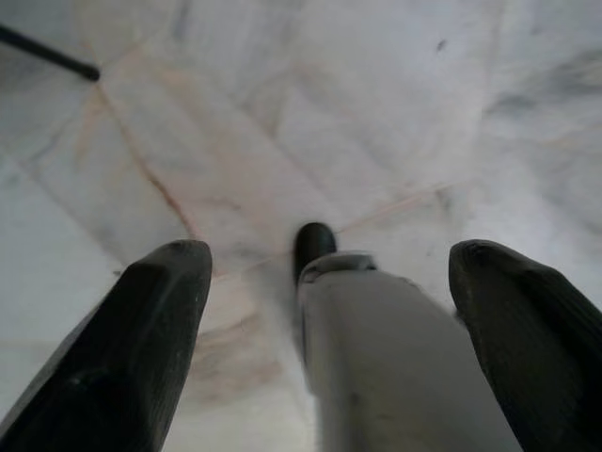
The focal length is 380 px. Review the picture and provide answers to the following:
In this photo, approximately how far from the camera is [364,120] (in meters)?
0.643

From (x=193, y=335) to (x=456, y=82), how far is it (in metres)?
0.681

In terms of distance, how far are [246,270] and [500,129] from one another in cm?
49.3

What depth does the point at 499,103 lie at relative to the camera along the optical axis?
2.110 feet

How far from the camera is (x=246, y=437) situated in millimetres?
633

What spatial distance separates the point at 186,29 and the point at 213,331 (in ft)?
1.697

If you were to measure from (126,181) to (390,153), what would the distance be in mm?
454

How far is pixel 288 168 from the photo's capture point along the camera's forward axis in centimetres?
64.4

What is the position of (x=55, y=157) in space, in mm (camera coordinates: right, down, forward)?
(-433, -121, 660)

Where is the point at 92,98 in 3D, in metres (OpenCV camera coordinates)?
(-0.370, -0.225, 0.662)

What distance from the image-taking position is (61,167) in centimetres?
65.6

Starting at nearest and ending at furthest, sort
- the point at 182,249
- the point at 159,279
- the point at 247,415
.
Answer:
the point at 159,279, the point at 182,249, the point at 247,415

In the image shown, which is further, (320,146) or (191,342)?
(320,146)

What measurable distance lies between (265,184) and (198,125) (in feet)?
0.500

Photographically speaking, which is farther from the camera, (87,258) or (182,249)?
(87,258)

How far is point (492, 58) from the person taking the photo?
0.645 metres

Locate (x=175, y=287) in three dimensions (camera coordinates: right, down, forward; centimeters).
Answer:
(-2.4, 1.2, 7.3)

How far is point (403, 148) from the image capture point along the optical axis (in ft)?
2.102

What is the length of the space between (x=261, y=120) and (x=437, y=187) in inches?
12.55

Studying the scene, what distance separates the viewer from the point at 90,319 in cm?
6.3

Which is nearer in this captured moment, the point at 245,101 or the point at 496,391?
the point at 496,391

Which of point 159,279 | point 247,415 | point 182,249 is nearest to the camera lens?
point 159,279

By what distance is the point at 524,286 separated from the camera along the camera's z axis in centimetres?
7.1
